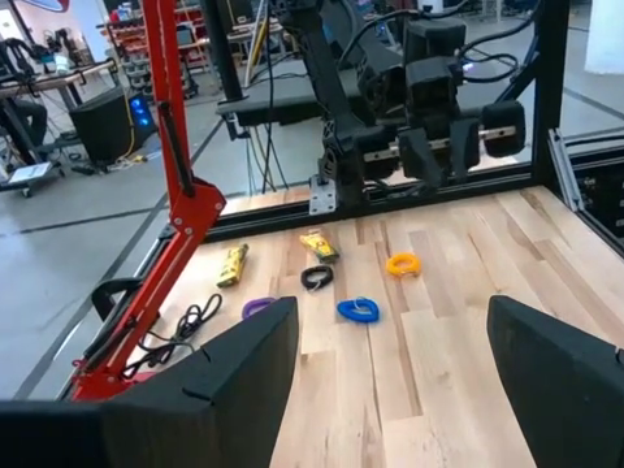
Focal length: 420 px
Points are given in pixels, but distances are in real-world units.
What's the length of the vector from pixel 326,256 to pixel 251,133? 71 cm
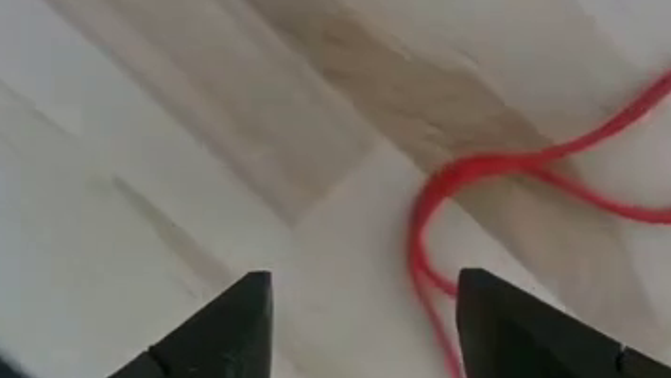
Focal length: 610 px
What's the length of the vector from pixel 135,331 to pixel 348,157? 7 cm
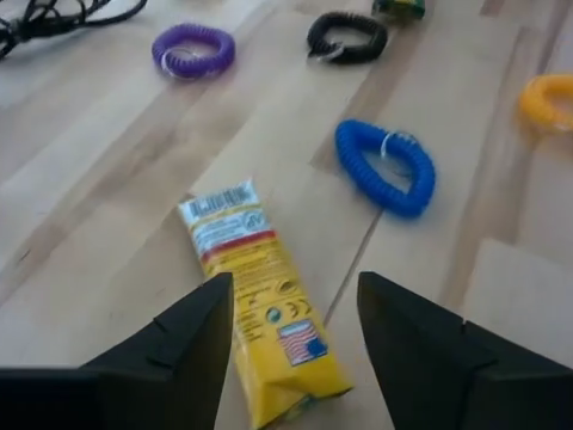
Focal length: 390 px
What's the length of the vector from pixel 221,255 to pixel 433,323? 9 cm
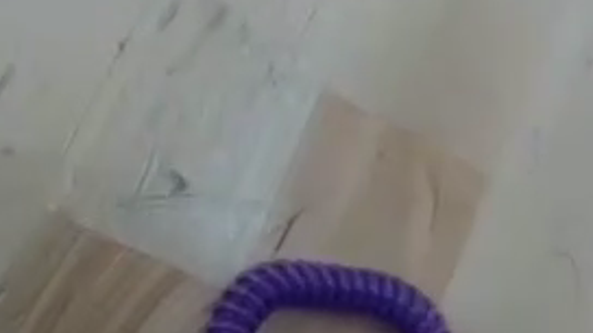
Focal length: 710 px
What's the length of the vector from pixel 419,25 to the wooden table at 554,112? 4 cm
